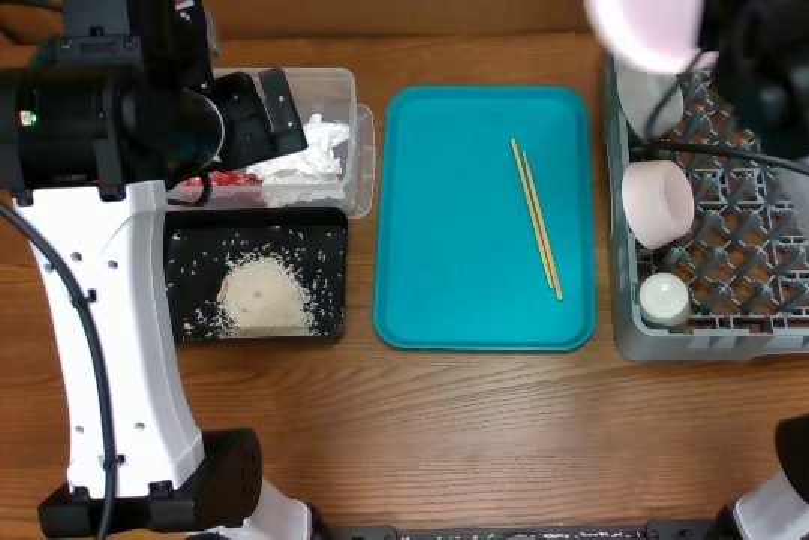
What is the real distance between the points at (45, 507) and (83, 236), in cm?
15.8
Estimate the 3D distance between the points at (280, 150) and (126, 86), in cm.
18.9
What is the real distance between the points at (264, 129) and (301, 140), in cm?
3.1
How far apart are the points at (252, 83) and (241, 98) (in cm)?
1.4
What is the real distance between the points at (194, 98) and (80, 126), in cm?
13.5
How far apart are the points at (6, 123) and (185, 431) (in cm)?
19.5
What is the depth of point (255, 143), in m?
0.526
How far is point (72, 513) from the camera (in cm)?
38.5
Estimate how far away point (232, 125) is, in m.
0.523
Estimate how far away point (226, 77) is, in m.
0.520
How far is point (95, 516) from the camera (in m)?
0.426
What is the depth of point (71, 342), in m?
0.371
